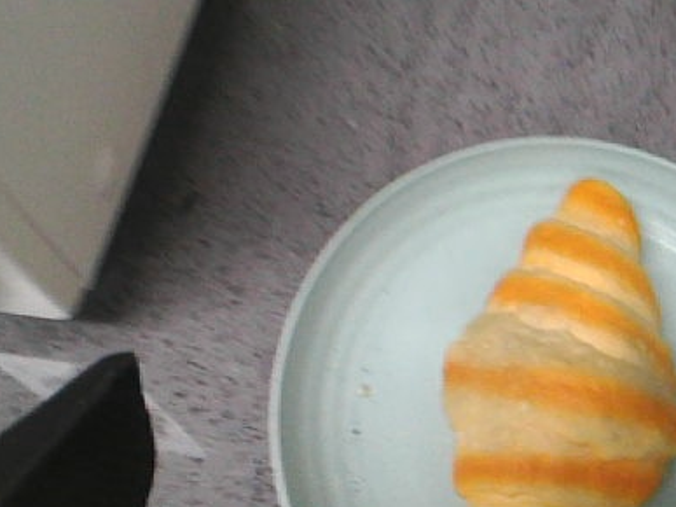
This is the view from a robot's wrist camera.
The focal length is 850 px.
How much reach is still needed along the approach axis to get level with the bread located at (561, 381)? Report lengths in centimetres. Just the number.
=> 12.8
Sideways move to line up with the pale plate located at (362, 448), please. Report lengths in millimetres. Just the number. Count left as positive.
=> +28
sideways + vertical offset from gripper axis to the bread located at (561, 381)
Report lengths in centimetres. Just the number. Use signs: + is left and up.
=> (-3.7, -8.3)
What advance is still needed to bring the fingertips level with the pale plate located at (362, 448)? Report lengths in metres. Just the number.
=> 0.150
